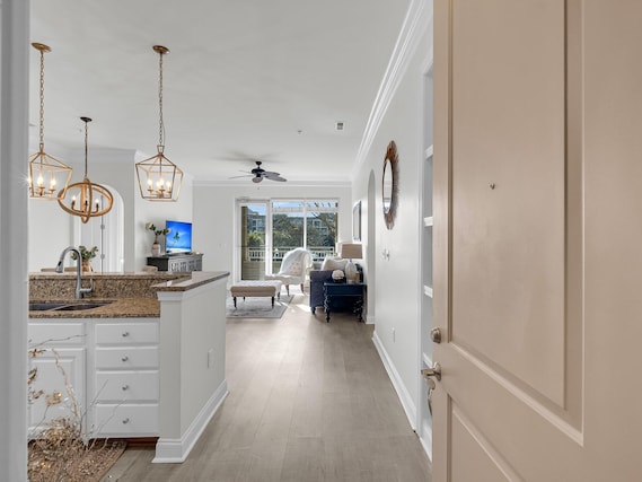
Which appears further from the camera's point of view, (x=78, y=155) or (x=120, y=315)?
(x=78, y=155)

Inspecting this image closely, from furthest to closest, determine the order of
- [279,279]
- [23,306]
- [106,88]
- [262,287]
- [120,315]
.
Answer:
1. [279,279]
2. [262,287]
3. [106,88]
4. [120,315]
5. [23,306]

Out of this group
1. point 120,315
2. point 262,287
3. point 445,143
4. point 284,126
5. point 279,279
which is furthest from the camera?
point 279,279

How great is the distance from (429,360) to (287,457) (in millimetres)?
972

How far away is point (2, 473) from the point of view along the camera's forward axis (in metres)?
0.63

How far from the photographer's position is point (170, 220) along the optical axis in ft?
24.2

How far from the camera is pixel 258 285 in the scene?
617 cm

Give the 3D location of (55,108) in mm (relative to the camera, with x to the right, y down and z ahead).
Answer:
(-2951, -1472, 4208)

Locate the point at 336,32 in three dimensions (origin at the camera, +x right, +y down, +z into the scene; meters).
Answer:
(0.11, -1.44, 2.53)

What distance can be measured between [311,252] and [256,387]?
19.0 ft

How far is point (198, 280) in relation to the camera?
2360mm

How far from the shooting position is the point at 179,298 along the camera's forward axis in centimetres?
205

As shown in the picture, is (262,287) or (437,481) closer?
(437,481)

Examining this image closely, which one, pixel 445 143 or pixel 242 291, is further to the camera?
pixel 242 291

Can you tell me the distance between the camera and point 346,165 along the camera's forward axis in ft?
22.9

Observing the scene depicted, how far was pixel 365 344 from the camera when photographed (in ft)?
13.8

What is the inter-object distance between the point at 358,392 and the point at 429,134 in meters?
1.99

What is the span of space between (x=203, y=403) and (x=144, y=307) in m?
0.73

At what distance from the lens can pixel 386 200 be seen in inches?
143

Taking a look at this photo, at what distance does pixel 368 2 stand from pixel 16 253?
7.43 ft

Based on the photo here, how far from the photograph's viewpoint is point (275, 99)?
3.78 meters

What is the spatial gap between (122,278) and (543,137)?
2.76 meters

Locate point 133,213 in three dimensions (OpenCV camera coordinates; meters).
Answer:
(-3.10, -0.45, 6.22)
